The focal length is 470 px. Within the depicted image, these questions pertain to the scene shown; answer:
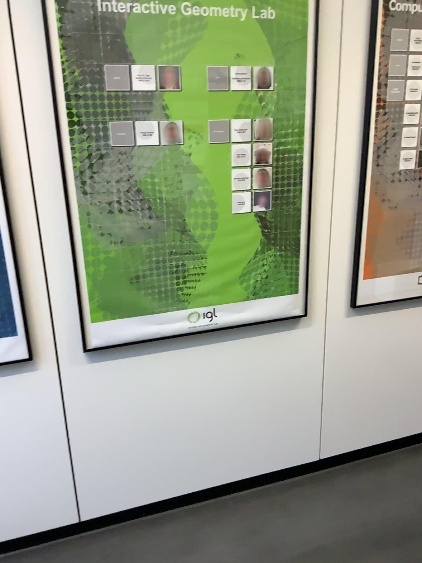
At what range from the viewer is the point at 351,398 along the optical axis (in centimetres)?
221

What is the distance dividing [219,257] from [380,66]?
37.4 inches

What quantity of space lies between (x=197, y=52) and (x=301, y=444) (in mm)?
1729

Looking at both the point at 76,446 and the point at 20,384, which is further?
the point at 76,446

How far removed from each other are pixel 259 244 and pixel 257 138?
39cm

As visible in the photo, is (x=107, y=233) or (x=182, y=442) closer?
(x=107, y=233)

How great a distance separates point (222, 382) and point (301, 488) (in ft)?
2.23

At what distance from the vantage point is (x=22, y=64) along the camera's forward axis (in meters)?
1.41

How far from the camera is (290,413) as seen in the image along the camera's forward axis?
6.97ft

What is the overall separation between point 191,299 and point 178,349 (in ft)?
0.74

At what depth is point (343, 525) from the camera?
196 centimetres

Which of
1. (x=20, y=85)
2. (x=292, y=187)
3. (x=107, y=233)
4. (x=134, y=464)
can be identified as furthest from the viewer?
(x=134, y=464)

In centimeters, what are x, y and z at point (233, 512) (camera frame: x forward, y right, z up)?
(204, 10, -104)

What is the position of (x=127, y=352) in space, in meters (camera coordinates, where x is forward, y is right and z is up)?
(1.78, -0.32, -0.29)

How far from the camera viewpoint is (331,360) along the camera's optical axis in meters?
2.11

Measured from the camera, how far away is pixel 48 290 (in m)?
1.63

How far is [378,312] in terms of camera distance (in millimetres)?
2109

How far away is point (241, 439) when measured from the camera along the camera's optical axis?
6.84ft

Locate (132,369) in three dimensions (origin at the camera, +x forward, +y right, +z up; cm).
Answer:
(181, -30, -37)

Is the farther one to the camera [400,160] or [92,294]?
[400,160]

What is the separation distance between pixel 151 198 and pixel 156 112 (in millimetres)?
283

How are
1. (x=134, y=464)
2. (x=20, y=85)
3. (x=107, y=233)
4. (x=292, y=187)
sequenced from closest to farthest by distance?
(x=20, y=85) → (x=107, y=233) → (x=292, y=187) → (x=134, y=464)

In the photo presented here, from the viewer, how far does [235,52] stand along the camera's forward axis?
1582 mm
